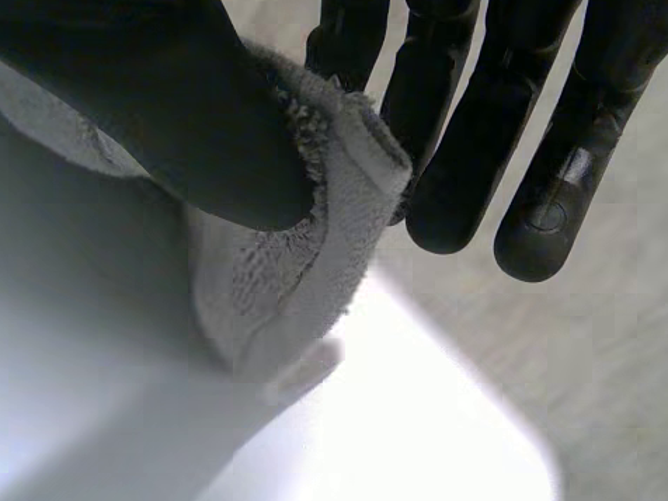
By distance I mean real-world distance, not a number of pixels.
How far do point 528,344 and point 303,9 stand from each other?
0.471 meters

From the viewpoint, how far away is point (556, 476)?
649mm

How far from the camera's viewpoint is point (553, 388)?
2.084 ft

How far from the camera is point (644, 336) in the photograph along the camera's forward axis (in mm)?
588

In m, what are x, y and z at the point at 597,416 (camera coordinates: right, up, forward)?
(0.308, -0.194, 0.624)

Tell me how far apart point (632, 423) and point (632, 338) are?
0.103 metres

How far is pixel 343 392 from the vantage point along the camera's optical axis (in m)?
0.486

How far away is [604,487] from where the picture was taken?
0.637 meters

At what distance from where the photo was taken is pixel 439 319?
2.188ft

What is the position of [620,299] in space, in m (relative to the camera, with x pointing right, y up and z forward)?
(0.316, -0.054, 0.590)

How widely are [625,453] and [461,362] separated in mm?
216

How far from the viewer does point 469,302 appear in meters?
0.650

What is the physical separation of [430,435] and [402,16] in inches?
17.55

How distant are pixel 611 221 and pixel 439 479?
0.326m

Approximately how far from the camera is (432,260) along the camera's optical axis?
2.149 ft

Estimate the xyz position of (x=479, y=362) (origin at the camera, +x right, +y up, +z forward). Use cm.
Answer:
(17.6, -13.6, 66.0)

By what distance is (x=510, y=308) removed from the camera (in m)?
0.635

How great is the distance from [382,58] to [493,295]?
30.0cm
